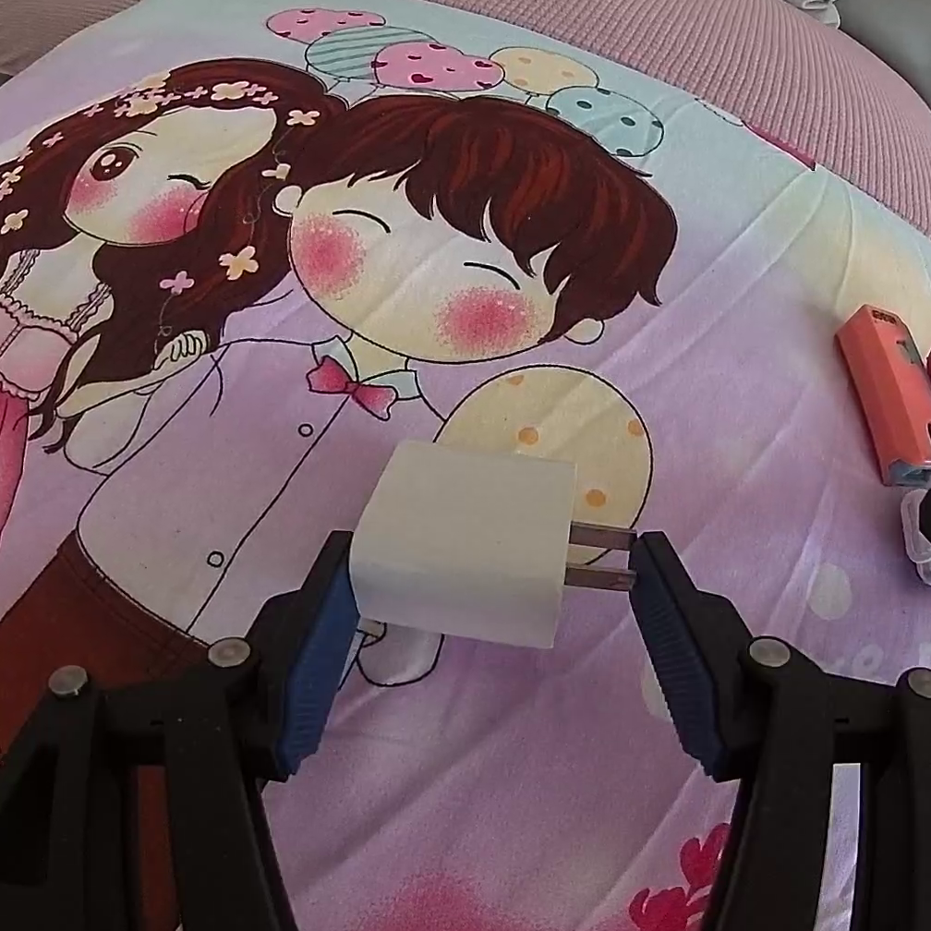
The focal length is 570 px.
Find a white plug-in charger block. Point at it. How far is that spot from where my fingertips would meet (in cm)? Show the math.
Where the fingertips would meet: pixel (491, 547), depth ≈ 13.1 cm
White plug-in charger block: pixel (461, 537), depth ≈ 11.0 cm
Ahead = object depth - fingertip depth = 11.0 - 13.1 = -2.1 cm
Right of the fingertips ≈ -0.6 cm
Down from the fingertips ≈ -0.8 cm
Distance = sqrt(ahead^2 + right^2 + down^2) = sqrt((-2.1)^2 + (-0.6)^2 + (-0.8)^2) = 2.3 cm
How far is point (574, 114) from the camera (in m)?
0.237
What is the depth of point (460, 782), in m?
0.107
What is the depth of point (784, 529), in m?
0.152
